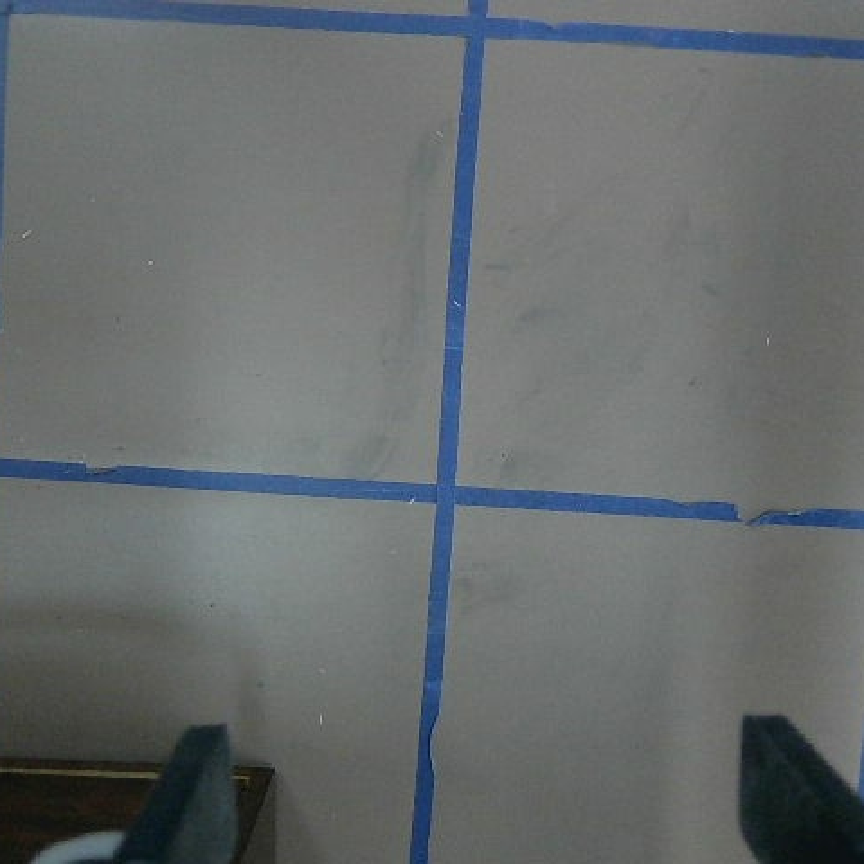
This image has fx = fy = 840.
> is the box at pixel (54,794) left of the jaws
[A] Yes
[B] No
A
> Along the gripper's axis, how far is the box at pixel (54,794) ahead of the jaws?
[A] 0.403 m
[B] 0.242 m
[C] 1.118 m
[D] 0.671 m
B
> State the up/down offset of the box at pixel (54,794) from the gripper's pointing line in the gripper's frame.
[A] 0.149 m down
[B] 0.149 m up
A
